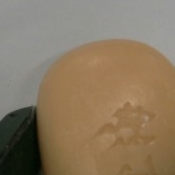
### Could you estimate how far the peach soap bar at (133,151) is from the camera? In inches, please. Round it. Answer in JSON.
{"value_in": 3}

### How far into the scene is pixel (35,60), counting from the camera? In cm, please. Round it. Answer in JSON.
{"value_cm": 12}

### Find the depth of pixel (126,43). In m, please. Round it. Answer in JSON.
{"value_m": 0.09}

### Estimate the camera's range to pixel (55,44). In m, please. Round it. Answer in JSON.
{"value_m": 0.12}

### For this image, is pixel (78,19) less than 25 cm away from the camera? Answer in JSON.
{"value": true}

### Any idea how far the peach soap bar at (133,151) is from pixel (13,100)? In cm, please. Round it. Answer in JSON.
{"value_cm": 6}

